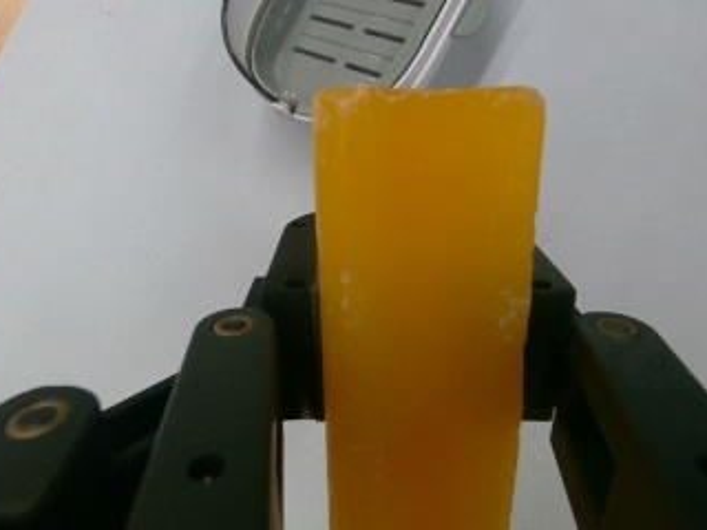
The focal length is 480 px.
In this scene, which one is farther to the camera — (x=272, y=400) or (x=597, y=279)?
(x=597, y=279)

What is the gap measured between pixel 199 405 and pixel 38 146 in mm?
284

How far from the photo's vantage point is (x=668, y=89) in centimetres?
20.8

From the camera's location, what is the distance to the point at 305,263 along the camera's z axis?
3.67 inches

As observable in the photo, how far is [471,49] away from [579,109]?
0.058 meters

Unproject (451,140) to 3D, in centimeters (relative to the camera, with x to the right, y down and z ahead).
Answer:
(1.4, -1.8, 6.8)

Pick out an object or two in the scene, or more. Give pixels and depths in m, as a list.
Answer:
- orange bar [427, 299]: 0.074 m
- dish [341, 51]: 0.202 m

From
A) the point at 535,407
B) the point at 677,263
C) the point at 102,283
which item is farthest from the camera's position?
the point at 102,283

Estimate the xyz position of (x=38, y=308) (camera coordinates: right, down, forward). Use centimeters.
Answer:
(-17.6, 2.4, 27.1)

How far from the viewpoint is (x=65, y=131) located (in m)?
0.276

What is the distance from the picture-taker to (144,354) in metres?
0.256

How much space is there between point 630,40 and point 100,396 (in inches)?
12.46

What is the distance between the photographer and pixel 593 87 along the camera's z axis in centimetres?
21.5

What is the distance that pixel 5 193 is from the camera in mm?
281

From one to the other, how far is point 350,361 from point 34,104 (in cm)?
29.6

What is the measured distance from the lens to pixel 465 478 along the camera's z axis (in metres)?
0.083

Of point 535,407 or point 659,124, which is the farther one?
point 659,124

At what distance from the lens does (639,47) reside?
0.211 meters
